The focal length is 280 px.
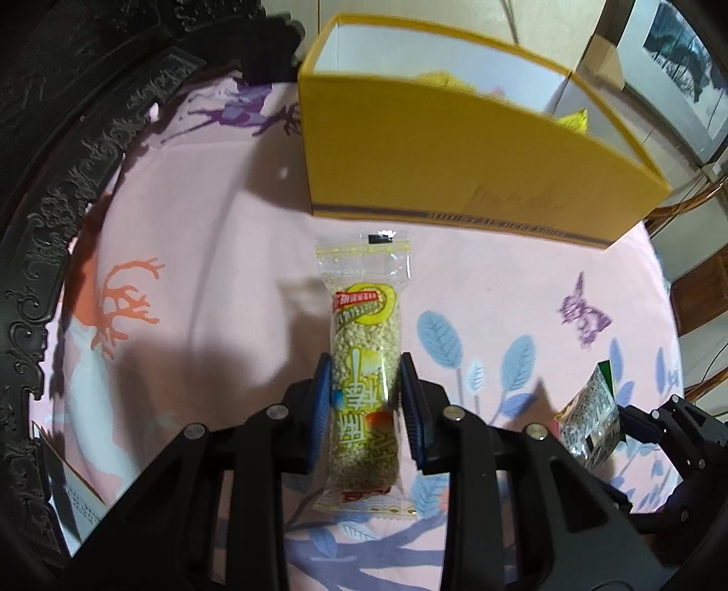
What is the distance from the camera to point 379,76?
0.356 feet

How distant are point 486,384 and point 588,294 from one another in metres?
0.152

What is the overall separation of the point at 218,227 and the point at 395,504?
22.6 centimetres

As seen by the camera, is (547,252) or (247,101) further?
(247,101)

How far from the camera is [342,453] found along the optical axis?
96 mm

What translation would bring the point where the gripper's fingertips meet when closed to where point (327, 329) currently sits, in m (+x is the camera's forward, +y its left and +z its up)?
(0.050, 0.024, 0.008)

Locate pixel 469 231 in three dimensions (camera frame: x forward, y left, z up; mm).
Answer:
(223, -90, 49)

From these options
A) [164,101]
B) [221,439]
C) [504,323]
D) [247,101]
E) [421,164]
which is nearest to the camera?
[221,439]

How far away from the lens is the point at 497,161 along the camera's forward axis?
5.95 inches

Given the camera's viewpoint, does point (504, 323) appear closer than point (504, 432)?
No

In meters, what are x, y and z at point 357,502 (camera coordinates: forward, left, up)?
(0.089, 0.003, -0.086)

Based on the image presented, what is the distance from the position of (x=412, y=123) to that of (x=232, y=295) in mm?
161

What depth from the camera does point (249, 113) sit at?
28.1cm

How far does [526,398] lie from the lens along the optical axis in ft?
0.551

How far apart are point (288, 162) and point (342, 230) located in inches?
3.87

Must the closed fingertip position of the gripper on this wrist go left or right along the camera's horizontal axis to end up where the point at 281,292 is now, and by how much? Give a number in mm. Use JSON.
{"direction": "left", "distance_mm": 57}

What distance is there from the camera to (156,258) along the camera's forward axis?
19.1 centimetres

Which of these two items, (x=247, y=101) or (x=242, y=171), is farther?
(x=247, y=101)

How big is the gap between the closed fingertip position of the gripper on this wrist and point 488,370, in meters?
0.101

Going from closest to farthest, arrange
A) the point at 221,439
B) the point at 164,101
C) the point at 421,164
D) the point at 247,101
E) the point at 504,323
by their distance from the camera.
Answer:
the point at 221,439 → the point at 421,164 → the point at 504,323 → the point at 164,101 → the point at 247,101

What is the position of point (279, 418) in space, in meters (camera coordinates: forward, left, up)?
(0.074, 0.025, -0.038)

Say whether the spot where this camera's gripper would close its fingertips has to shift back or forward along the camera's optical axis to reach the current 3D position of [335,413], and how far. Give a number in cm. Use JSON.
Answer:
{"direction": "back", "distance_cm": 2.9}

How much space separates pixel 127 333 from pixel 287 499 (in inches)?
6.22

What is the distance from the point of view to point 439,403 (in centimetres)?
8.6

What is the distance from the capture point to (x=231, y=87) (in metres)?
0.313

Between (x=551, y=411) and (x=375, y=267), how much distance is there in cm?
17.6

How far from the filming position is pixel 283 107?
0.288 meters
